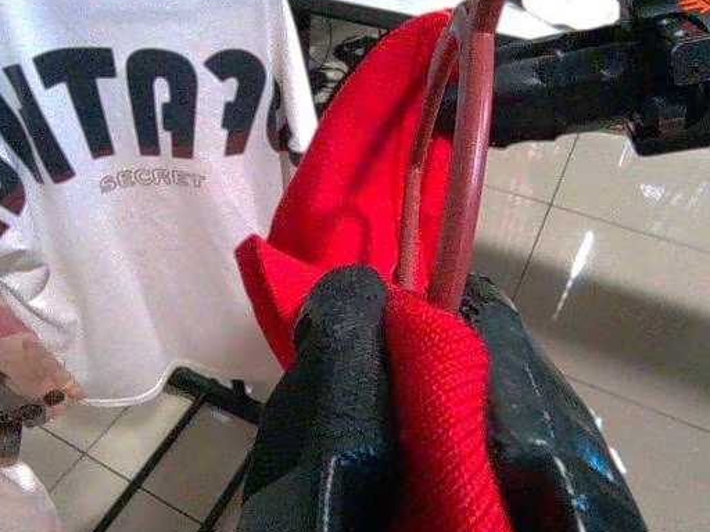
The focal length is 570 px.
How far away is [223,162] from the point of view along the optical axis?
0.58m

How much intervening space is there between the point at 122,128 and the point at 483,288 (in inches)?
20.65

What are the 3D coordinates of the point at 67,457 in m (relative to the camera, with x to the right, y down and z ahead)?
(-0.500, 0.335, 0.989)

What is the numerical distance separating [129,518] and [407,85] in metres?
0.94

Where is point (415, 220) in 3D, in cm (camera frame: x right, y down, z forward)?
(1.7, -1.2, 15.9)

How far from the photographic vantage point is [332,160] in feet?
0.60

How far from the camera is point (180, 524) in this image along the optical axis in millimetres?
902

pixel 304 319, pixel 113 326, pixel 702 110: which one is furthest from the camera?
pixel 113 326

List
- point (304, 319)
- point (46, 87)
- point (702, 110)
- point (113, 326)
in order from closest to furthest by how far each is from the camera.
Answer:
point (304, 319)
point (702, 110)
point (46, 87)
point (113, 326)

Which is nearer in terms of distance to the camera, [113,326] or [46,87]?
[46,87]

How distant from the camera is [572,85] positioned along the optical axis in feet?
0.57

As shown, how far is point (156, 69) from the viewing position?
0.50 metres

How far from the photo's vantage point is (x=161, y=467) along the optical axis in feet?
3.18

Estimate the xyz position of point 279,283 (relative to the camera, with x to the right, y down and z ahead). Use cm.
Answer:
(-1.6, 0.4, 12.3)

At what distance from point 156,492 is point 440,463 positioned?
1011mm

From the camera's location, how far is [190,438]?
3.294ft

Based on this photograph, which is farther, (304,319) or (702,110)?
(702,110)

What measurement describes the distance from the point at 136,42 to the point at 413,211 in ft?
1.39

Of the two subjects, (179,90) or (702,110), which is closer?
(702,110)

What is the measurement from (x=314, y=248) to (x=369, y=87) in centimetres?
5.8

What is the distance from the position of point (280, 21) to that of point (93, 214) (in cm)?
26.5

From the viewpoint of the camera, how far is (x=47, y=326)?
61.7cm

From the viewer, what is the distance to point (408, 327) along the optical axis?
0.221 ft
